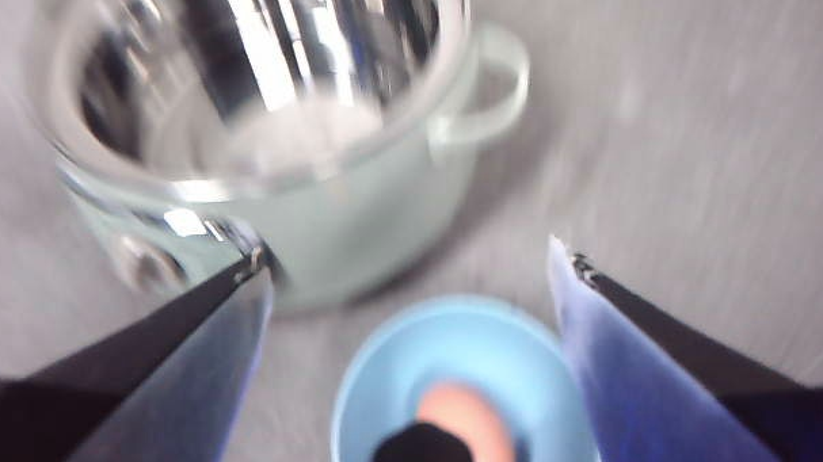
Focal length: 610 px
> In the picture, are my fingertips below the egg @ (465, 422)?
No.
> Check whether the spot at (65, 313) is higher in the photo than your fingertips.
No.
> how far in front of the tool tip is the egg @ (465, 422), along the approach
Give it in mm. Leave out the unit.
113
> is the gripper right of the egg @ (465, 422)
No.
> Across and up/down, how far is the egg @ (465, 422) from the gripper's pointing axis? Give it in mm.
25 right; 158 down
